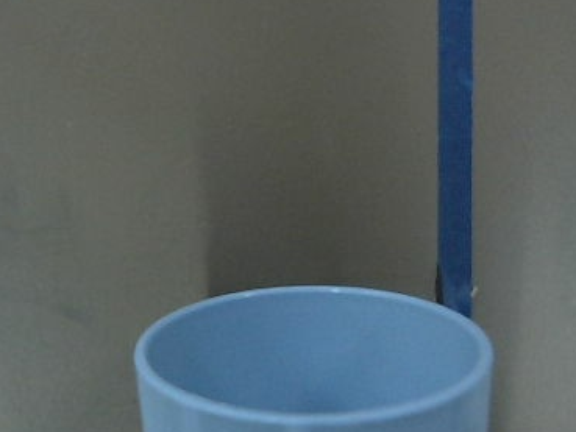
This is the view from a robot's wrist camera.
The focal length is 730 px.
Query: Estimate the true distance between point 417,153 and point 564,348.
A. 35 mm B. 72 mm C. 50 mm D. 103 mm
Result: B.
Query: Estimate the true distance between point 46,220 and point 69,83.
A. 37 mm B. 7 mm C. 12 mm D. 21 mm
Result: A.
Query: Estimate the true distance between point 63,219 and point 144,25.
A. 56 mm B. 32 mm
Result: A.
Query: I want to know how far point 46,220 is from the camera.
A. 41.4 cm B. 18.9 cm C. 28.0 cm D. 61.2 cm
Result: B.
